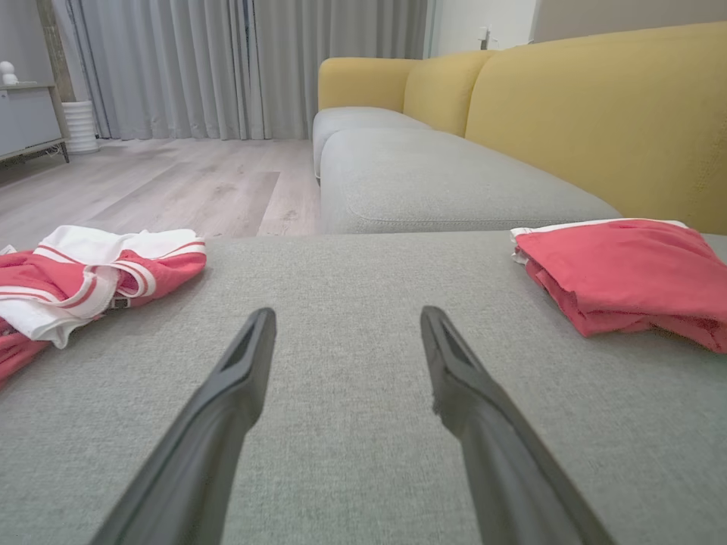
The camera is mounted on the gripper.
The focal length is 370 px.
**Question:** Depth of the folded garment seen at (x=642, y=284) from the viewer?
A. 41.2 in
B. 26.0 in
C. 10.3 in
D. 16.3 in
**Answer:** C

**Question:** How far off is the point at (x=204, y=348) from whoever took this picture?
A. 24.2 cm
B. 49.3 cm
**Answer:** A

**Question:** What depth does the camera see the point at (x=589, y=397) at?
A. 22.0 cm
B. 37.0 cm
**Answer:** A

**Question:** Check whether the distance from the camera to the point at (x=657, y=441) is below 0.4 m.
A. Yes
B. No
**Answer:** A

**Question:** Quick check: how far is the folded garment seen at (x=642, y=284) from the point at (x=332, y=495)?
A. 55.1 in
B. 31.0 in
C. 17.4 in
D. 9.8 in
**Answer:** D

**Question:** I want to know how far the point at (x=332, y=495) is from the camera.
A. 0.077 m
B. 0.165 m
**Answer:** B

